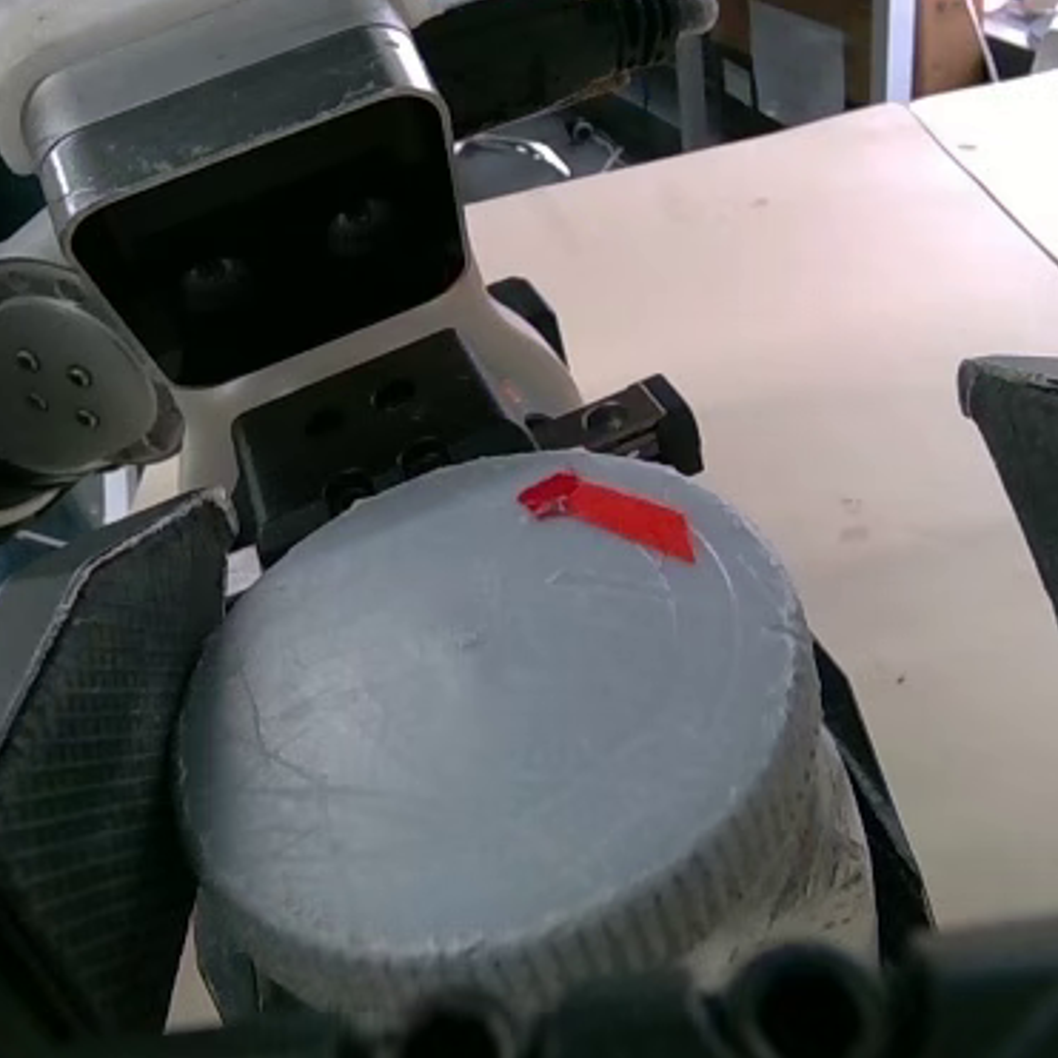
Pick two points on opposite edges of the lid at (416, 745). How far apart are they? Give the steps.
Actual size ≈ 4.5 cm
Opposite edges: (178, 779), (820, 690)
Size in the image = √((820 − 178)² + (779 − 690)²) = 648 px
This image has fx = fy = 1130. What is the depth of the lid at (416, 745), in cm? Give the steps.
Depth = focal length × actual size ÷ size in the image = 1130 × 4.5 ÷ 648 = 7.8 cm
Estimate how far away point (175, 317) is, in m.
0.127
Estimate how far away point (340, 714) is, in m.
0.089
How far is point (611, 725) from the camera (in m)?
0.079
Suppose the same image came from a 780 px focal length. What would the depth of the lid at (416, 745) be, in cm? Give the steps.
Depth = focal length × actual size ÷ size in the image = 780 × 4.5 ÷ 648 = 5.4 cm
